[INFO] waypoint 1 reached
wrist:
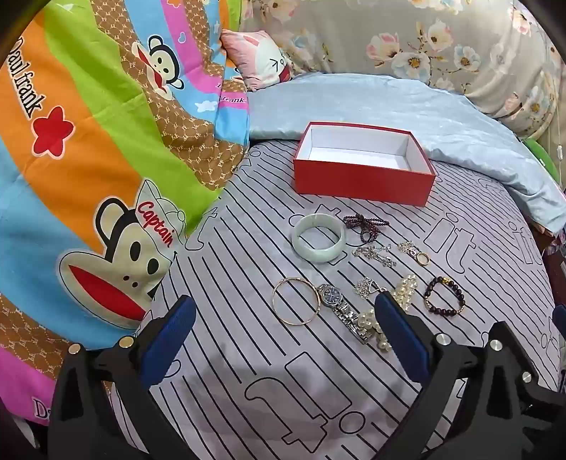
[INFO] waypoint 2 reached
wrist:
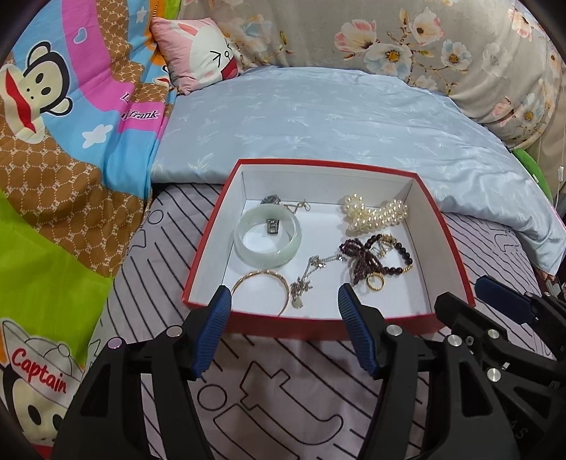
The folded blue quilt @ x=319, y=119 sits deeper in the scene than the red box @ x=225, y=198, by 0.180 meters.
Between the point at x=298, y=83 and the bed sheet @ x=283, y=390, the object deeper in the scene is the point at x=298, y=83.
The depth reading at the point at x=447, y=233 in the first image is 0.270 meters.
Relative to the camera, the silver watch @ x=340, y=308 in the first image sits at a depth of 0.227 meters.
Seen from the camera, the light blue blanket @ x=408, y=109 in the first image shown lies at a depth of 0.574 meters.
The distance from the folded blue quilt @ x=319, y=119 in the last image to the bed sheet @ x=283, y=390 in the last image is 0.438 meters.
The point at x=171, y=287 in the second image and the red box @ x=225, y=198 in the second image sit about 0.109 meters from each other.
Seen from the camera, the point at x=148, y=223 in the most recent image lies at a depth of 0.259 meters.
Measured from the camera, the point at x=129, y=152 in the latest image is 0.289 meters away.
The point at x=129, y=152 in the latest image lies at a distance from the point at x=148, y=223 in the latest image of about 0.147 meters.
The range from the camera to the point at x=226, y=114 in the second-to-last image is 0.526 meters.
